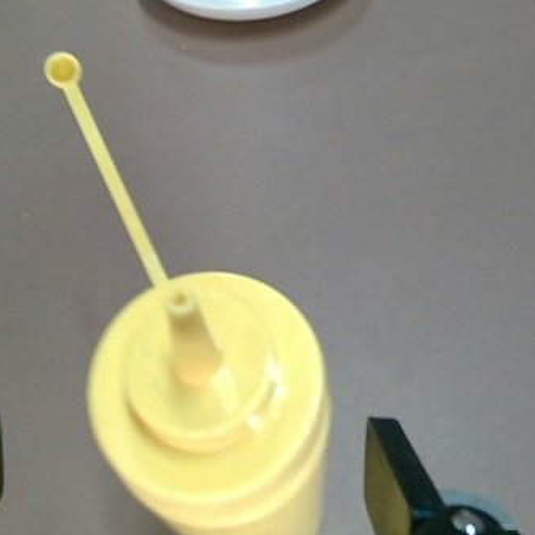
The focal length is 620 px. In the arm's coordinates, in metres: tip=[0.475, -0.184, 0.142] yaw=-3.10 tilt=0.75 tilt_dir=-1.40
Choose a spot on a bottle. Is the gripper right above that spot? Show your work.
Bottle: pixel (213, 433)
Spot straight below the gripper: (188, 431)
Gap right in the picture ≈ 0.010 m
Gap up in the picture ≈ -0.008 m
Picture right, in the arm's axes = (cos(yaw), sin(yaw)) = (cos(-3.10), sin(-3.10)) = (-0.999, -0.042)
Picture up, in the arm's axes = (-sin(yaw), cos(yaw)) = (0.042, -0.999)
Move = gap right · picture right + gap up · picture up = 0.010 · (-0.999, -0.042) + (-0.008) · (0.042, -0.999) = (-0.010, 0.008) m
Target = tip + move = (0.475, -0.184) + (-0.010, 0.008) = (0.465, -0.176) m
Length of the move = √((-0.010)² + 0.008²) = 0.013 m
Lined up (within 0.02 m)? 0.013 < 0.02, so yes
